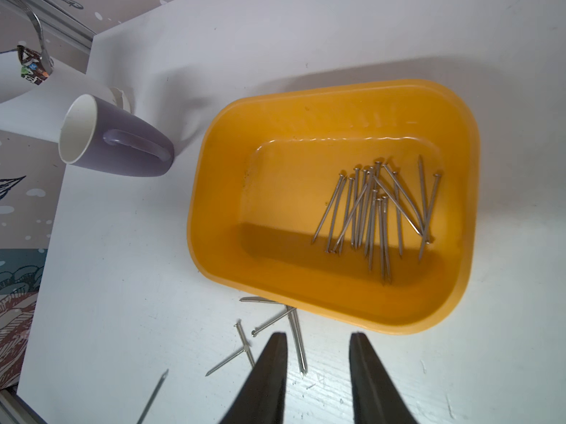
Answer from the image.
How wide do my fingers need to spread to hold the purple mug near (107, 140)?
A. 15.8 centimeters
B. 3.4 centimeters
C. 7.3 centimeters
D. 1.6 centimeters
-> C.
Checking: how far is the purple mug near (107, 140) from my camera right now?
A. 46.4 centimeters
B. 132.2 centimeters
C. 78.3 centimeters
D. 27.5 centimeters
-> D.
